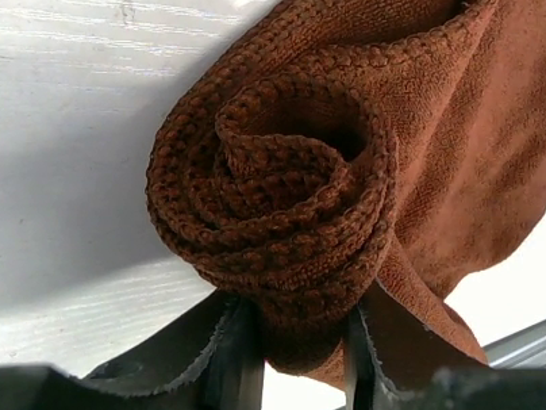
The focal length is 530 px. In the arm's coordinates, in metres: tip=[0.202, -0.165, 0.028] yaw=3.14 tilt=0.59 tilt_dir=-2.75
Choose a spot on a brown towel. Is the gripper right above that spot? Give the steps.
Brown towel: pixel (389, 131)
Going straight down, the gripper lands at: (274, 212)
Offset right in the image: about 0.013 m
Offset up in the image: about 0.044 m
Image right, in the arm's axes = (cos(yaw), sin(yaw)) = (cos(3.14), sin(3.14)) = (-1.000, 0.002)
Image up, in the arm's axes = (-sin(yaw), cos(yaw)) = (-0.002, -1.000)
Move = offset right * image right + offset up * image up = 0.013 * (-1.000, 0.002) + 0.044 * (-0.002, -1.000) = (-0.013, -0.044) m
Target = tip + move = (0.202, -0.165) + (-0.013, -0.044) = (0.189, -0.209) m
Length of the move = sqrt((-0.013)^2 + (-0.044)^2) = 0.046 m
Lined up (within 0.02 m)? 0.046 >= 0.02, so no
